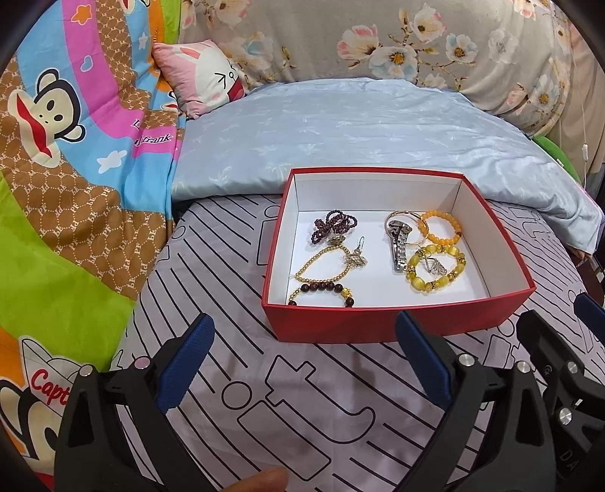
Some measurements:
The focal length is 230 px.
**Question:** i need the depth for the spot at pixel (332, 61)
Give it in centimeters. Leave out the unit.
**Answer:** 75.9

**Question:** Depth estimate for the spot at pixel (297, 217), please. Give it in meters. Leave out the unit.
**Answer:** 0.295

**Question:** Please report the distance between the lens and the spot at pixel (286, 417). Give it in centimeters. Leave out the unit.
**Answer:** 14.2

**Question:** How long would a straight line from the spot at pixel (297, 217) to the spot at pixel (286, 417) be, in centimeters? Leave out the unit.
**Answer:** 22.6

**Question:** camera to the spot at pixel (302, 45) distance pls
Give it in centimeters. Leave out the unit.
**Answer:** 69.8

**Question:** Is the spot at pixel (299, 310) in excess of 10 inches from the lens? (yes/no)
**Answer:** No

